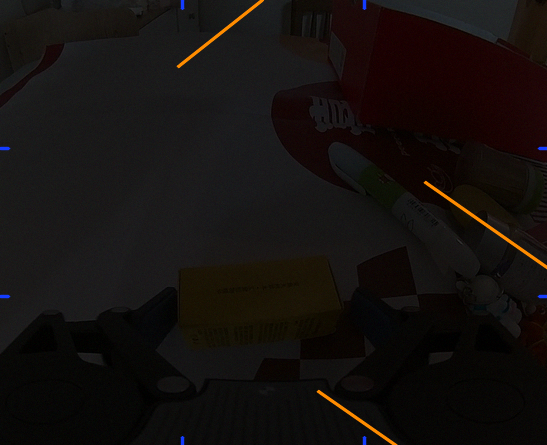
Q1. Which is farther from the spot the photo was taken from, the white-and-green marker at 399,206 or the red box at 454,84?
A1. The red box

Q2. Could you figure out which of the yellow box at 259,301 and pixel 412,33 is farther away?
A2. Pixel 412,33

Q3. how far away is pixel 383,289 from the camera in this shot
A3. 0.16 meters

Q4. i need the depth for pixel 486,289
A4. 0.14 meters

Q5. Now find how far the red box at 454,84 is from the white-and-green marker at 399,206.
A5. 0.14 meters

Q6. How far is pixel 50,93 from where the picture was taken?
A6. 0.32 meters

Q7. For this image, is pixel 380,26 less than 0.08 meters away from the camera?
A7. No

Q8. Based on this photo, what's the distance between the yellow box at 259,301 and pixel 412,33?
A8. 0.22 meters

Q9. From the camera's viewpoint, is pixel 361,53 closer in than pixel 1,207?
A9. No

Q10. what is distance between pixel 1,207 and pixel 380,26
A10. 0.34 meters

